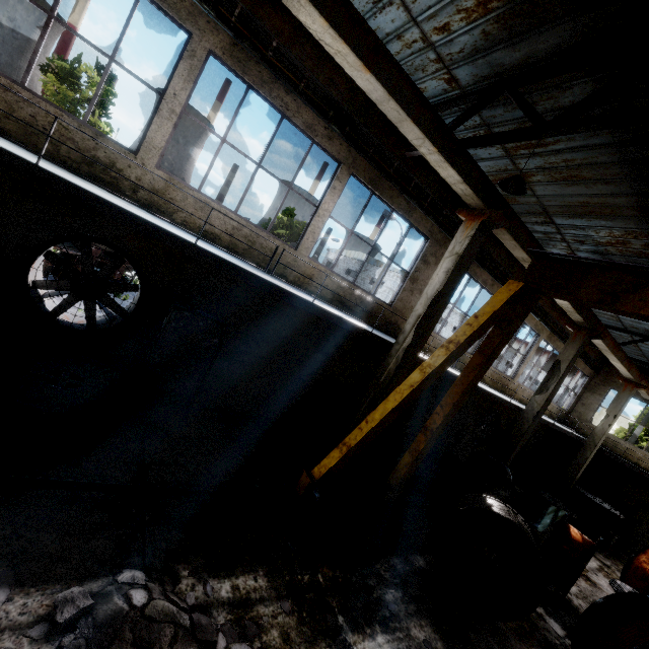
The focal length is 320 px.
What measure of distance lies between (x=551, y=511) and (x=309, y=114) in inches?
623

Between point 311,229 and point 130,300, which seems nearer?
point 311,229

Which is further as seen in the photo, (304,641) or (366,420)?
(366,420)

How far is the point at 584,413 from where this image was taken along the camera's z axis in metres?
21.1

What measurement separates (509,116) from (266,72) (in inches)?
212

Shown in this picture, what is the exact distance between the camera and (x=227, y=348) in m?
8.93

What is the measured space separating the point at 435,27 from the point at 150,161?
607 centimetres

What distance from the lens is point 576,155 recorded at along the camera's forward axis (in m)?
7.10

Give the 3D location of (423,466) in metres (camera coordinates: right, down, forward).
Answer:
(4.04, 5.82, 13.27)

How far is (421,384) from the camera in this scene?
6703 millimetres

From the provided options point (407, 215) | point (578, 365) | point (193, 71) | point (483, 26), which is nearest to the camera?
point (483, 26)

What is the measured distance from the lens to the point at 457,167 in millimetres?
6637

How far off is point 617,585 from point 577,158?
1192cm

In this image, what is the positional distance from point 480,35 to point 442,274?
437cm

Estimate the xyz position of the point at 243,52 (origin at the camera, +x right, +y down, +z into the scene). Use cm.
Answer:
(-171, -577, 687)

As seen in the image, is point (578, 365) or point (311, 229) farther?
point (578, 365)

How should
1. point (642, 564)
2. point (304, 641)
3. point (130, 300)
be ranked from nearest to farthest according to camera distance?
point (304, 641), point (642, 564), point (130, 300)

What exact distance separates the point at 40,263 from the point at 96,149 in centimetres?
278

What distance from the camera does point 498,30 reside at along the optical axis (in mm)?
5438

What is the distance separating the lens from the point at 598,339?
39.2 ft

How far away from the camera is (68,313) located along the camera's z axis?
7.55 m

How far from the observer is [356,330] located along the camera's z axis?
7.72 m

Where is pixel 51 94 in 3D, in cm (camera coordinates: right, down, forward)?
(-1433, -1204, 1702)
